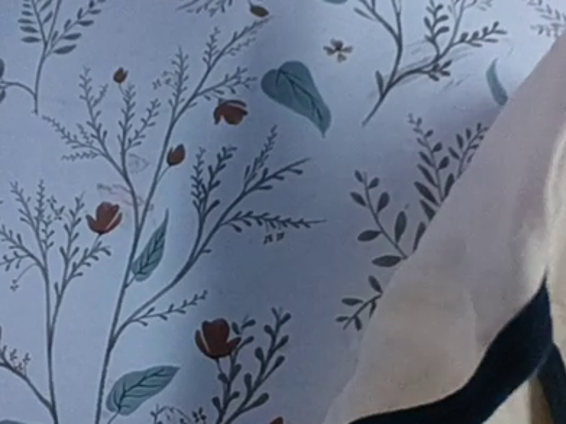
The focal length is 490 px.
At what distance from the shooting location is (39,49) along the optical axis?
184mm

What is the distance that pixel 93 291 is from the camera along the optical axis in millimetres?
142

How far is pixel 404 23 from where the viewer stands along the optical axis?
190 mm

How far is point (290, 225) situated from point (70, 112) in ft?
0.305

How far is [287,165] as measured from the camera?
16.0cm

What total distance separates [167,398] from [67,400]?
31 millimetres

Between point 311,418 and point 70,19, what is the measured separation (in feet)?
0.602

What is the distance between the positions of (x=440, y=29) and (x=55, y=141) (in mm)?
157

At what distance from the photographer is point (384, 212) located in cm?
15.4

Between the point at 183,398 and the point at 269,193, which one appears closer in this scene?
the point at 183,398

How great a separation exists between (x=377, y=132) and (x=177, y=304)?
87 millimetres

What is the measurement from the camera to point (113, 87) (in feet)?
0.571

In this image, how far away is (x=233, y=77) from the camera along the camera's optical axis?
0.576 ft

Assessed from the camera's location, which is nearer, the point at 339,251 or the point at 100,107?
the point at 339,251

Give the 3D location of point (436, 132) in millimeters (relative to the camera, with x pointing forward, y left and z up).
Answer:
(167, -54, 28)

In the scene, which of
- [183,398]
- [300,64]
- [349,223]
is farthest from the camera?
[300,64]

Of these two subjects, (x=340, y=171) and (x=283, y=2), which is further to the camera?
(x=283, y=2)

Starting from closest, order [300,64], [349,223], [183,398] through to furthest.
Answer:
[183,398] → [349,223] → [300,64]

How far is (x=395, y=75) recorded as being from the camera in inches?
6.99

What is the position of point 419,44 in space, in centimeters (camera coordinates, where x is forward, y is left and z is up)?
(18.5, -5.4, 6.8)

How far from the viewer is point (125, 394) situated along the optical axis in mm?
129

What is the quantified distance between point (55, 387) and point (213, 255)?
6.3 cm

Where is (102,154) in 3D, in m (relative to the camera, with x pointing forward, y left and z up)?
(0.162, 0.062, 0.020)
